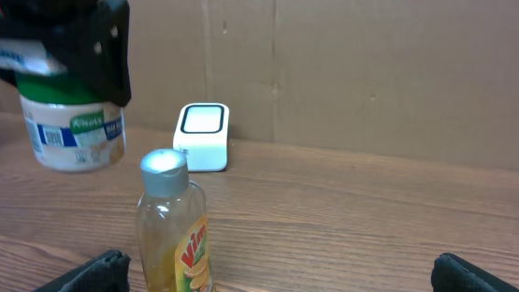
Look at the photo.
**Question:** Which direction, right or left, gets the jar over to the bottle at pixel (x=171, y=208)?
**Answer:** Right

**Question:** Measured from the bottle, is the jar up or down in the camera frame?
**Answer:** Up

